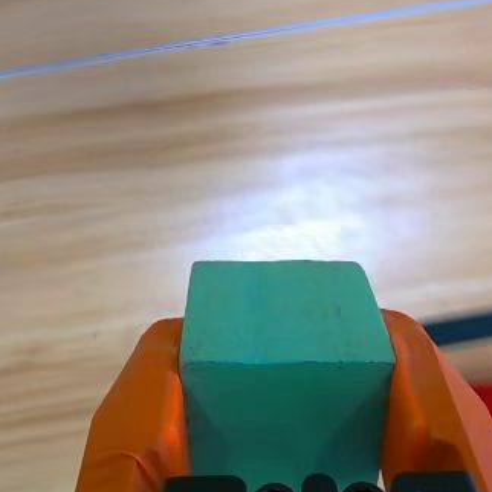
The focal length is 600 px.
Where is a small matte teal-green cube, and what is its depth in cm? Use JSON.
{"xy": [289, 358], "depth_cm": 11.5}
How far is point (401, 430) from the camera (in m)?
0.11
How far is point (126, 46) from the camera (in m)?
0.27
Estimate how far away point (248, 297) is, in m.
0.13
